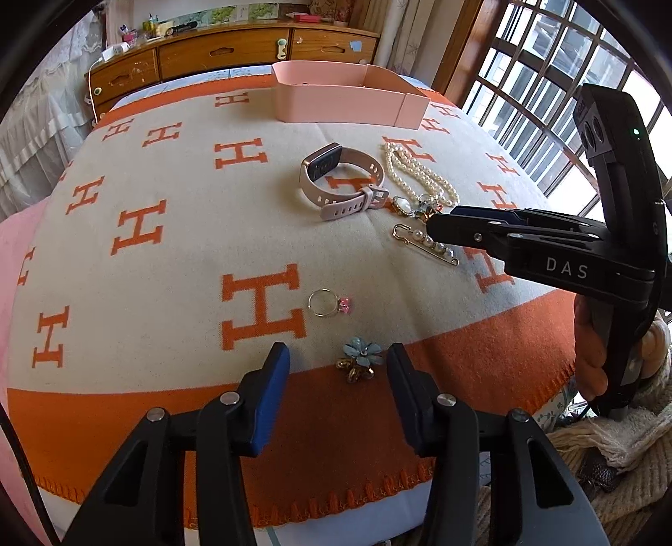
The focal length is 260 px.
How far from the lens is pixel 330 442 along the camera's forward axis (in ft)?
0.359

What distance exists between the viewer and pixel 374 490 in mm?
98

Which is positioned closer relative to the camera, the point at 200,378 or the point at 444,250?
the point at 200,378

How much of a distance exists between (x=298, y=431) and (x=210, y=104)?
365 millimetres

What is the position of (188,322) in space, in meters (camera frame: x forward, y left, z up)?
(0.125, 0.080, -0.020)

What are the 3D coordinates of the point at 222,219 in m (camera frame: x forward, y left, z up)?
(0.161, 0.076, 0.045)

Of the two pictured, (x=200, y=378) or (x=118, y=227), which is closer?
(x=200, y=378)

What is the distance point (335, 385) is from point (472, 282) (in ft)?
0.400

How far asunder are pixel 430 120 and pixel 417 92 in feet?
0.218

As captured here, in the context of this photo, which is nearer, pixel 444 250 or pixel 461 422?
pixel 461 422

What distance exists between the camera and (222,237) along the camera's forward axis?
6.05 inches

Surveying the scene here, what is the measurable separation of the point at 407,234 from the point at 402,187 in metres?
0.054

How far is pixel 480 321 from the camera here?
155mm

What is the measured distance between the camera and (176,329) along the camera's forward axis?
4.80 inches

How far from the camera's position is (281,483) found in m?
0.095

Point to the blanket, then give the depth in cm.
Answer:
[167,261], 14.0 cm

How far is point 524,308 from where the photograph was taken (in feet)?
0.551

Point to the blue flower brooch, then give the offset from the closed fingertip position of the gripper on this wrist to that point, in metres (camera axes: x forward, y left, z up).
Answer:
(359, 360), offset (-0.013, -0.012, 0.000)

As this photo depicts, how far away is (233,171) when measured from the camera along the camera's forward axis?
0.185m
